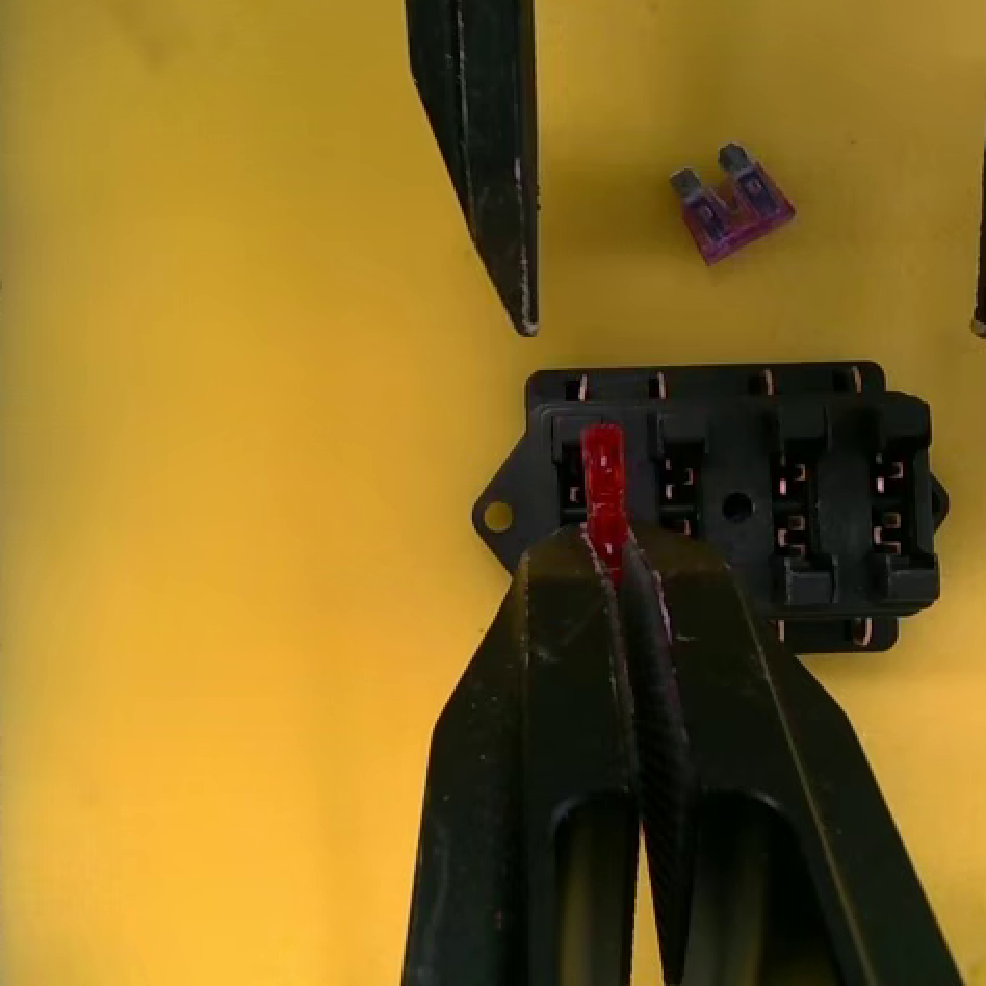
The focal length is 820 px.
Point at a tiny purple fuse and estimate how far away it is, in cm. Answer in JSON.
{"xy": [727, 217], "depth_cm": 14.9}
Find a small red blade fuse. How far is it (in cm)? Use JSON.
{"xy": [610, 508], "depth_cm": 10.1}
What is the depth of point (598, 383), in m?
0.142
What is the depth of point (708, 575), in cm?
7.8
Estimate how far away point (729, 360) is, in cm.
15.1
